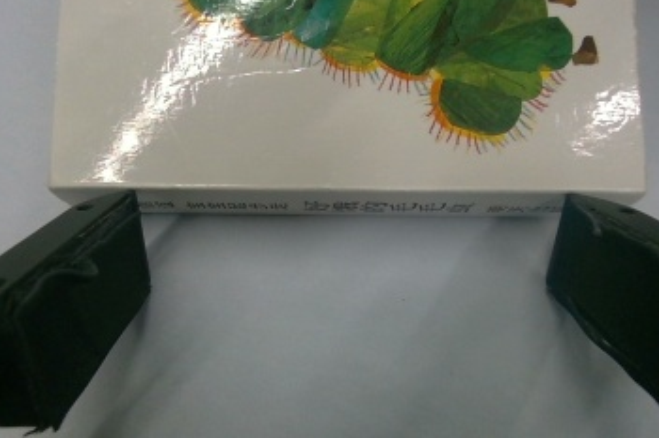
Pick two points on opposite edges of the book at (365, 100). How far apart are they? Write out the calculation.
Actual size ~ 13.1 cm
Opposite edges: (57, 100), (639, 100)
Apparent size = 639 - 57 = 582 px
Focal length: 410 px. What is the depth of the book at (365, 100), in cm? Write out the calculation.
Depth = focal length * actual size / apparent size = 410 * 13.1 / 582 = 9.2 cm
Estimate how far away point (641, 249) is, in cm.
6.5
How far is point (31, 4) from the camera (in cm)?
12.6
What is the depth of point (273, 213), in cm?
10.3
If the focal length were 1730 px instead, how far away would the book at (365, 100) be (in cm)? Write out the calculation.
Depth = focal length * actual size / apparent size = 1730 * 13.1 / 582 = 38.9 cm
